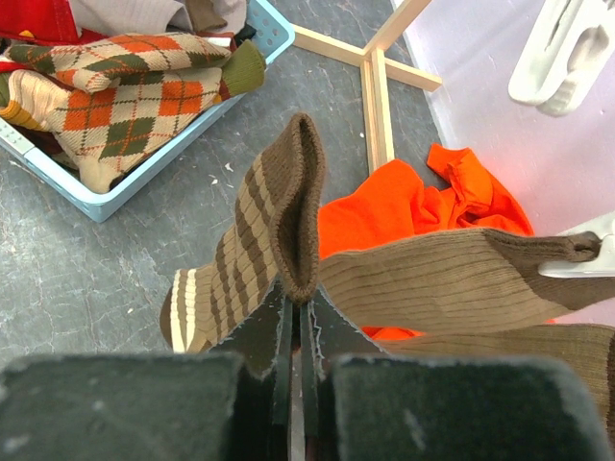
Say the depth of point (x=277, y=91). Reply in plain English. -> Along the camera's viewing axis, point (x=277, y=91) is 20.7 inches out.
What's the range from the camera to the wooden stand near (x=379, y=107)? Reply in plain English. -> The estimated depth of the wooden stand near (x=379, y=107) from the camera is 21.5 inches.
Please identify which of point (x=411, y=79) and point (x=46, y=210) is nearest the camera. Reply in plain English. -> Checking point (x=411, y=79) against point (x=46, y=210), the one with less depth is point (x=46, y=210).
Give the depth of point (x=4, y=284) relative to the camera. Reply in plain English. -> Point (x=4, y=284) appears at a camera distance of 13.2 inches.
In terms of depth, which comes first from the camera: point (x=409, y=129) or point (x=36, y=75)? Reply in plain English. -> Comparing point (x=409, y=129) with point (x=36, y=75), the nearer to the camera is point (x=36, y=75).
